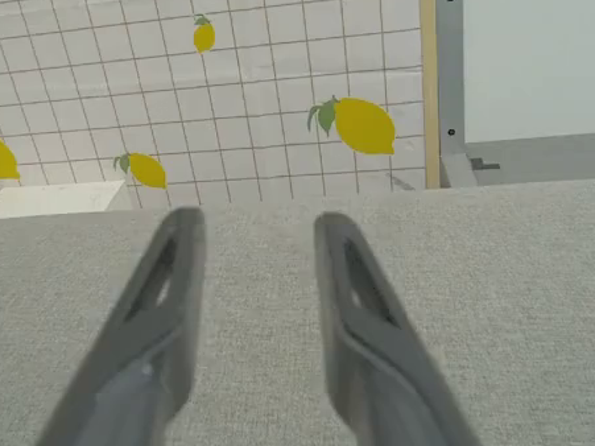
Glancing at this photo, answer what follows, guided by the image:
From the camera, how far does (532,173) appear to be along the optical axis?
3.693 feet

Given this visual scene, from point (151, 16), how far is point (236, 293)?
627 millimetres

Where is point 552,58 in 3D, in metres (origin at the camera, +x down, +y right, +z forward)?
(-0.255, 0.393, 1.024)

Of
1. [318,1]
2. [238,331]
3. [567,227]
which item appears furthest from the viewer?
[318,1]

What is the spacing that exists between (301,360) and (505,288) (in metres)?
0.11

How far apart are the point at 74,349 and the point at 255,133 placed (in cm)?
65.3

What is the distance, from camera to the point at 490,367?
28.0 centimetres

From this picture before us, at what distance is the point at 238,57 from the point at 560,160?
1.906 feet

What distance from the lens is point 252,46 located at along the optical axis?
0.87m

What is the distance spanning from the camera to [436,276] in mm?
342

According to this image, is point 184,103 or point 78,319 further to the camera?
point 184,103

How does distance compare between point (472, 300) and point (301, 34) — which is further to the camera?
point (301, 34)

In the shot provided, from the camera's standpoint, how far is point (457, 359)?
0.28m

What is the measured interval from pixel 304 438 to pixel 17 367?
0.14 meters

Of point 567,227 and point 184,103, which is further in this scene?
point 184,103

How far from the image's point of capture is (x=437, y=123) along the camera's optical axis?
899 mm

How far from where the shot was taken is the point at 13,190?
1.03 m

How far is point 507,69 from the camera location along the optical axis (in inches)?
40.90

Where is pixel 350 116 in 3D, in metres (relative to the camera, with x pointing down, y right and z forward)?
(-0.148, 0.074, 0.906)

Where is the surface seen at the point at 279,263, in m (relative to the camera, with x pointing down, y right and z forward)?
(0.022, -0.010, 0.364)

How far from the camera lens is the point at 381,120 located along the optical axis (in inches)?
35.60

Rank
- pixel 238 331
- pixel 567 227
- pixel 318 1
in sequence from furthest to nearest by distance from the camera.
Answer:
pixel 318 1, pixel 567 227, pixel 238 331

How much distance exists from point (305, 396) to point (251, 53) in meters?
0.68
